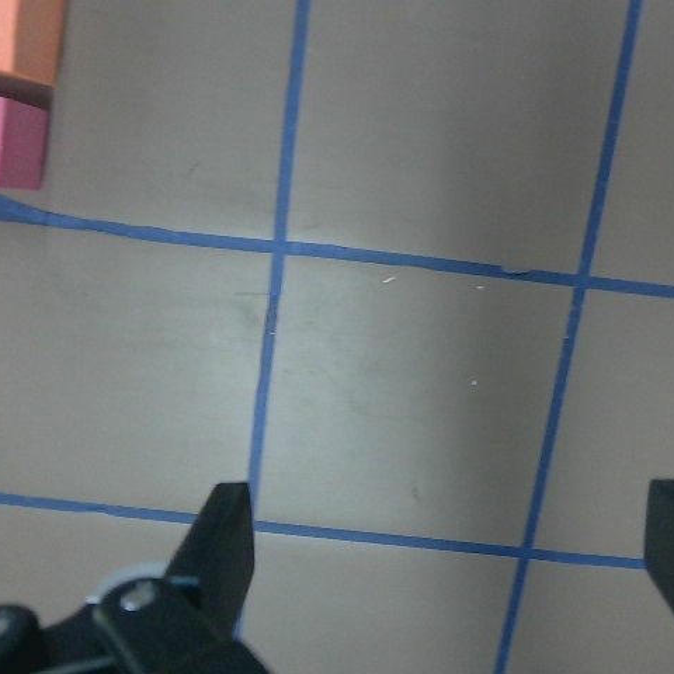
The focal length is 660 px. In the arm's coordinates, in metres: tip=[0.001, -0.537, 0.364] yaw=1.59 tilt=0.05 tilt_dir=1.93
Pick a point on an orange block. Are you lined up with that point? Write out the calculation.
Orange block: at (10, 38)
Going straight down, the gripper lands at: (404, 296)
Offset right in the image ≈ -0.253 m
Offset up in the image ≈ 0.179 m
Image right, in the arm's axes = (cos(yaw), sin(yaw)) = (cos(1.59), sin(1.59)) = (-0.019, 1.000)
Image up, in the arm's axes = (-sin(yaw), cos(yaw)) = (-1.000, -0.019)
Move = offset right × image right + offset up × image up = -0.253 × (-0.019, 1.000) + 0.179 × (-1.000, -0.019) = (-0.174, -0.256) m
New position = tip + move = (0.001, -0.537) + (-0.174, -0.256) = (-0.173, -0.793) m
Length of the move = √((-0.174)² + (-0.256)²) = 0.310 m
Lined up (within 0.02 m)? 0.310 ≥ 0.02, so no
